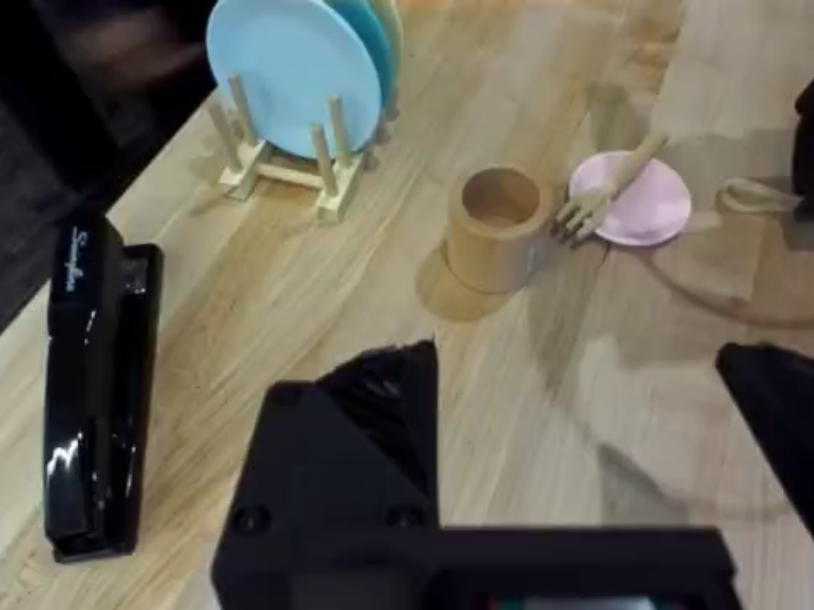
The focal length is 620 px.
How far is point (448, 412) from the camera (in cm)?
34.2
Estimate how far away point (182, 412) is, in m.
0.341
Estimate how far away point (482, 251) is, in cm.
34.6
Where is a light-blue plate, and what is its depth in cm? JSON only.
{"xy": [284, 43], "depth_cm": 36.4}
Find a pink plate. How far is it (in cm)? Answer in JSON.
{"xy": [645, 221], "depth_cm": 40.2}
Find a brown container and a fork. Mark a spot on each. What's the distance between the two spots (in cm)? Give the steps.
Brown container: at (499, 205), depth: about 37.8 cm
Fork: at (582, 214), depth: about 39.0 cm
Offset in the image plane: about 5.4 cm
Depth offset = 39.0 - 37.8 = 1.2 cm
Total distance = sqrt(offset in the image plane^2 + depth offset^2) = sqrt(5.4^2 + 1.2^2) = 5.5 cm
